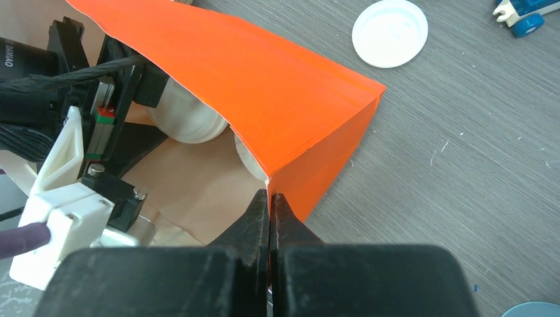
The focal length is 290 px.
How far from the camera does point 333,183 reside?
366 millimetres

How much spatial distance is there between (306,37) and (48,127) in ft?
1.138

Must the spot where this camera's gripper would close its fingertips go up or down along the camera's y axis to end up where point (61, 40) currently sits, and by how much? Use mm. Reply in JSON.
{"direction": "up", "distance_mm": 83}

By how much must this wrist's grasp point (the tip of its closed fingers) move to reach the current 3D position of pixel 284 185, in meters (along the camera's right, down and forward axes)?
(0.007, -0.007, -0.017)

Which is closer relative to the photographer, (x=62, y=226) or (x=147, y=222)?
(x=62, y=226)

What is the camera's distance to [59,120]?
139 millimetres

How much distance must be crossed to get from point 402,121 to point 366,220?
0.134 metres

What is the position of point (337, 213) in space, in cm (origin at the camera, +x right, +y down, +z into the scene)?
(7.7, 6.5, 36.0)

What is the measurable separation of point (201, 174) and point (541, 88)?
41.2cm

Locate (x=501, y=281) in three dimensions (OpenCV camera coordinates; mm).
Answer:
(253, 134, 317)

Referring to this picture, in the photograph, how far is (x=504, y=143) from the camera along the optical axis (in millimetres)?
339

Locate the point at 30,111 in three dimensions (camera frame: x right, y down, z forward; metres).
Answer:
(-0.117, -0.024, 0.135)

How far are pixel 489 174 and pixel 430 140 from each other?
76 millimetres

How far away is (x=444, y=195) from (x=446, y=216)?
2.6 centimetres

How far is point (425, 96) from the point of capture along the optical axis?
0.364 metres

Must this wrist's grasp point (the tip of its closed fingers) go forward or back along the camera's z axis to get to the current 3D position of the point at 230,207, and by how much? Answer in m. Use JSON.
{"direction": "forward", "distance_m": 0.121}

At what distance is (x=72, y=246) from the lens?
0.091 m

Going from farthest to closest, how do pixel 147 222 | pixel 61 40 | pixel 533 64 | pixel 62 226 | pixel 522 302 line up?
pixel 533 64 → pixel 522 302 → pixel 61 40 → pixel 147 222 → pixel 62 226

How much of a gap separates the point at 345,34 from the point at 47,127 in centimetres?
36.8

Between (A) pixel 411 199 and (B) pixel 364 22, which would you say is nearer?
(A) pixel 411 199

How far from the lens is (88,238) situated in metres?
0.095

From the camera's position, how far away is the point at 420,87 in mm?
367

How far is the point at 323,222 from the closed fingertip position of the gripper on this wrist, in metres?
0.228

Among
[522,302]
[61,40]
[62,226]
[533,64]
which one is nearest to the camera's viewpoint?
[62,226]

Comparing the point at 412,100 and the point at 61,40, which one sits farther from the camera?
the point at 412,100

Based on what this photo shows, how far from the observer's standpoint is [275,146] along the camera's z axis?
0.123 meters

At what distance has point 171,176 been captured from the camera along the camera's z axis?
26.1 centimetres
